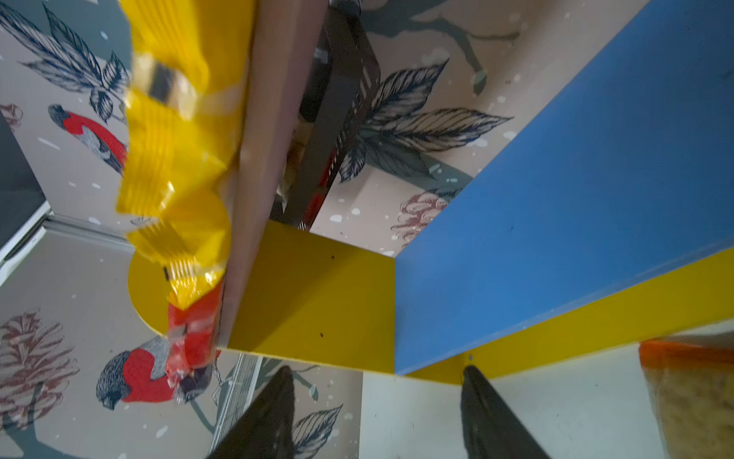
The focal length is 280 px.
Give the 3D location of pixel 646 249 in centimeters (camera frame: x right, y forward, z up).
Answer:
(19.7, 19.2, -1.3)

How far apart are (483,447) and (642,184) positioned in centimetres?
23.1

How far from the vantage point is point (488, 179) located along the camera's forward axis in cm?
36.7

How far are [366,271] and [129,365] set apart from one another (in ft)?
2.23

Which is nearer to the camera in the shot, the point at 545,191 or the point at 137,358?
the point at 545,191

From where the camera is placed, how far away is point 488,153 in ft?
1.86

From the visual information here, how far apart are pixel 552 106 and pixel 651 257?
18.2cm

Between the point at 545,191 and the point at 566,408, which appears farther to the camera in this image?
the point at 566,408

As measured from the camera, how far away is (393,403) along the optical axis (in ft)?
2.32

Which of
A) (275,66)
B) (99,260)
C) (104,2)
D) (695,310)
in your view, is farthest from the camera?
(99,260)

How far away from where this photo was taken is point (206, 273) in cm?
15.9

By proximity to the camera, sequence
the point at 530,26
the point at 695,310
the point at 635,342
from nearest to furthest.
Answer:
the point at 695,310 → the point at 635,342 → the point at 530,26

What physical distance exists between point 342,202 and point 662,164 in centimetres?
59.5

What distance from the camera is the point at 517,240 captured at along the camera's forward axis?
300 mm

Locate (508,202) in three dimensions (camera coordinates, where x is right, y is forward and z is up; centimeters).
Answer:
(16.6, 32.5, 3.0)

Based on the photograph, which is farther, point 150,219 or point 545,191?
point 545,191

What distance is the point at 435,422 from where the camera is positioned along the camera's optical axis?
55.2cm

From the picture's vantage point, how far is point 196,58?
7.0 centimetres

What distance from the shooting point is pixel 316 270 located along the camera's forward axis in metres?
0.49

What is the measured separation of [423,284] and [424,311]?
0.04 metres

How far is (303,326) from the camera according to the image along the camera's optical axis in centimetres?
43.8

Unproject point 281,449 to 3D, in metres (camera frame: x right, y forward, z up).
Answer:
(-0.025, 0.089, -0.061)

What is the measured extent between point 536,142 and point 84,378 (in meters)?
1.03
